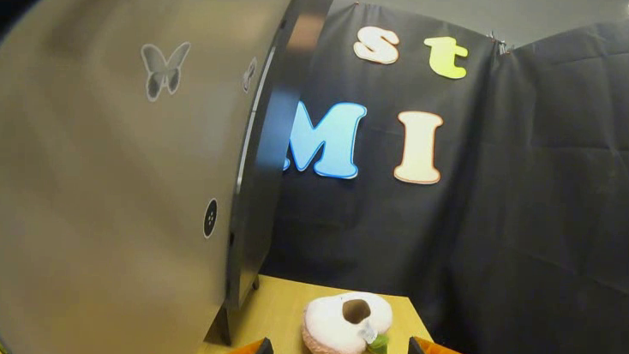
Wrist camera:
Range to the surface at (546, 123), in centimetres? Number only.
59.4
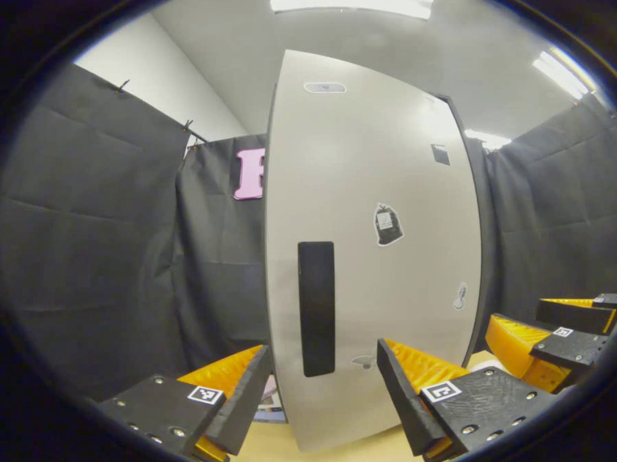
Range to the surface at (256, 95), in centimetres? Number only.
238.2
